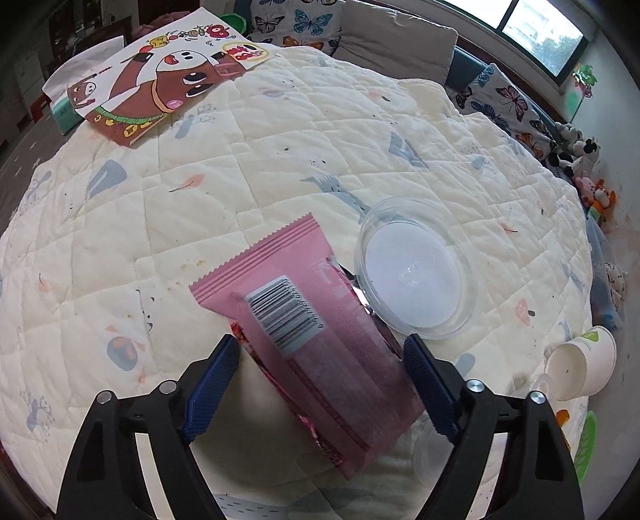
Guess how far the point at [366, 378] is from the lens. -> Maybe 9.5 centimeters.
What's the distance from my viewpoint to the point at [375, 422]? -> 9.0 centimeters, roughly.
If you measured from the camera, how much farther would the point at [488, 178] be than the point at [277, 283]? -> 11.5 centimeters behind.
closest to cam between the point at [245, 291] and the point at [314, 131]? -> Pretty sure it's the point at [245, 291].
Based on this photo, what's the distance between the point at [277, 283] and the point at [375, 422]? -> It comes to 7.5 centimeters.
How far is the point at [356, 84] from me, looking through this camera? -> About 24.6 centimeters from the camera.
